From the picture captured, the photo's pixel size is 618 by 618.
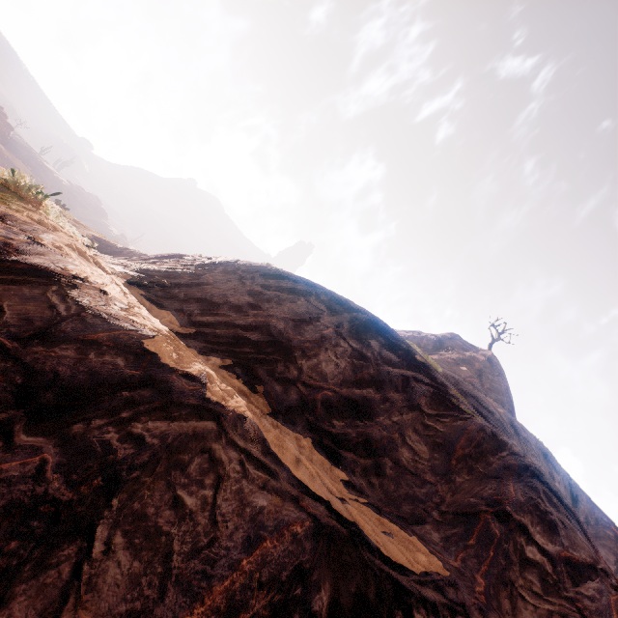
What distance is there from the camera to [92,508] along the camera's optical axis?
139cm

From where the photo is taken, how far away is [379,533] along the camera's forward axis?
2395mm

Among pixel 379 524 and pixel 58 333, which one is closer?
pixel 58 333

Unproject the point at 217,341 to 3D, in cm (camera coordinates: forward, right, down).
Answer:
(423, -125, 44)

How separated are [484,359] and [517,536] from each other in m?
25.7

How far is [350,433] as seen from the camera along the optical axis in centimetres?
376

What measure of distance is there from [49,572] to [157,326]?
177 cm

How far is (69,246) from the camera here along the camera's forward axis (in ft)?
10.3

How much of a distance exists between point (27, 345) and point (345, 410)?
328cm

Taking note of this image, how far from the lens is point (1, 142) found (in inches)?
2308

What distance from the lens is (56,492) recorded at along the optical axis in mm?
1378

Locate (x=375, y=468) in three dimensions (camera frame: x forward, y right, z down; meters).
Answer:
(3.46, 0.74, 1.79)

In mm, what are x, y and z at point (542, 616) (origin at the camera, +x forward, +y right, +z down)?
(2312, 1745, 2302)

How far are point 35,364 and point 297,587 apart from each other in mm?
1826

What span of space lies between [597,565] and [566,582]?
1.58ft

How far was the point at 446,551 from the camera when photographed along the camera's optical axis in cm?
271

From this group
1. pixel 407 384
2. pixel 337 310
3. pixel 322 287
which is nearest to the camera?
pixel 407 384

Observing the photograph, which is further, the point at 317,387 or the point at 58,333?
the point at 317,387

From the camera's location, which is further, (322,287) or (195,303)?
(322,287)

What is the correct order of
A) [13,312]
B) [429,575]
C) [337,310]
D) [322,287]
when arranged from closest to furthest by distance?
[13,312], [429,575], [337,310], [322,287]

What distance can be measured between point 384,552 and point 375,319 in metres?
4.61

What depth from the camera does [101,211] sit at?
73500 mm

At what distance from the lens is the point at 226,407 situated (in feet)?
6.95
